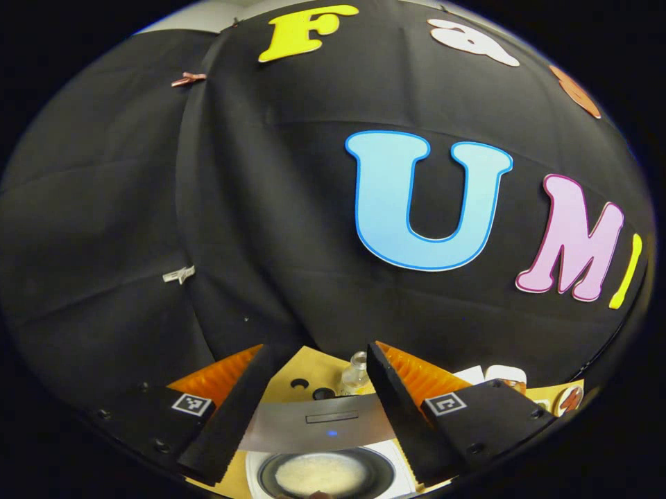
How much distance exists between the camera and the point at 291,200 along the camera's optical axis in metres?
0.472

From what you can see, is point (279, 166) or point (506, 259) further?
point (279, 166)

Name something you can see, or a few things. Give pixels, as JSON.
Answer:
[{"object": "cooker", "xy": [325, 450]}]

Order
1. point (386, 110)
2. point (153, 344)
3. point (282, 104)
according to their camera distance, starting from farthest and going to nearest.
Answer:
point (153, 344) > point (282, 104) > point (386, 110)

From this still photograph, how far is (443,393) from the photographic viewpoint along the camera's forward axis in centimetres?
7.5

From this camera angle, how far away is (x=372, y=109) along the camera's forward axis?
0.354 metres

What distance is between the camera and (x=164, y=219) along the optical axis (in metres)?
0.488

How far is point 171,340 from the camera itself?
20.94 inches

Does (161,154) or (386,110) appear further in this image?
(161,154)

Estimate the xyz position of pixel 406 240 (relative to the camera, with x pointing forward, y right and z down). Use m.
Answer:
(0.419, 0.146, -0.021)

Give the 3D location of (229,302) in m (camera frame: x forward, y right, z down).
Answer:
(0.632, -0.328, 0.192)

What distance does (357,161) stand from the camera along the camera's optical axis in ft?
1.324

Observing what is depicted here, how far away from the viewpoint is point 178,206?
51.2 cm

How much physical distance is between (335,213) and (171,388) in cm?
43.4

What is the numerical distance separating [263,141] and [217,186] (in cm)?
18.9

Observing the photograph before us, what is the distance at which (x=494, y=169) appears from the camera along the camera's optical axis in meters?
0.306

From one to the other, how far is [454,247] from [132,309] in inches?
32.64

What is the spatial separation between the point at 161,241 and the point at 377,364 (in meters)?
0.641
